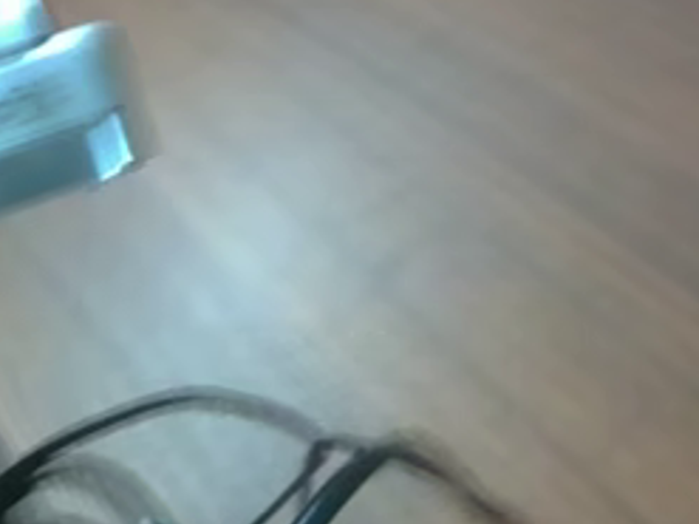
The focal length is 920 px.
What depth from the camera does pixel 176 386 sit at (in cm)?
45.7

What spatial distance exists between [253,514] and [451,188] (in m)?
0.202

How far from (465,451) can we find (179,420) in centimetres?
13.6

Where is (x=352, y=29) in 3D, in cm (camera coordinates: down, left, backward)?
(-14.3, 0.1, -58.4)

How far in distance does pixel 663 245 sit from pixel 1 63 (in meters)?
0.387

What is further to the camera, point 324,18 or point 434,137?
point 324,18

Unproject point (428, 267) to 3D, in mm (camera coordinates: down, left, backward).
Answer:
(3, -37, -480)

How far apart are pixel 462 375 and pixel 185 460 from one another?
0.448 feet

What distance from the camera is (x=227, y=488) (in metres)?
0.425

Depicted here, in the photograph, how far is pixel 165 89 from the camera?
1.893ft

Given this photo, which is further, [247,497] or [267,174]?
[267,174]

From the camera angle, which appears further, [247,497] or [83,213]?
[83,213]

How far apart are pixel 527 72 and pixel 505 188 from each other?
8.2cm

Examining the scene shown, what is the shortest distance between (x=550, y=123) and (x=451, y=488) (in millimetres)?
212

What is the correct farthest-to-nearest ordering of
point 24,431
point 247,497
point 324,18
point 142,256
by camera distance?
point 324,18 > point 142,256 > point 24,431 > point 247,497

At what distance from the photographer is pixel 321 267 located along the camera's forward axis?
487 mm

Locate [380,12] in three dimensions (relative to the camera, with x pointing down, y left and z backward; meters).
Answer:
(-0.154, -0.016, -0.589)

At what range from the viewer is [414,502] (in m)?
0.413

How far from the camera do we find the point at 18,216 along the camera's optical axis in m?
0.534

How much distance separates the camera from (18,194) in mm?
146

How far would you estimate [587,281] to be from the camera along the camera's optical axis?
1.530ft

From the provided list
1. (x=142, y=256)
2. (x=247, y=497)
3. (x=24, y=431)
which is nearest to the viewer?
(x=247, y=497)

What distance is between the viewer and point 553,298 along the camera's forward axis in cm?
46.3
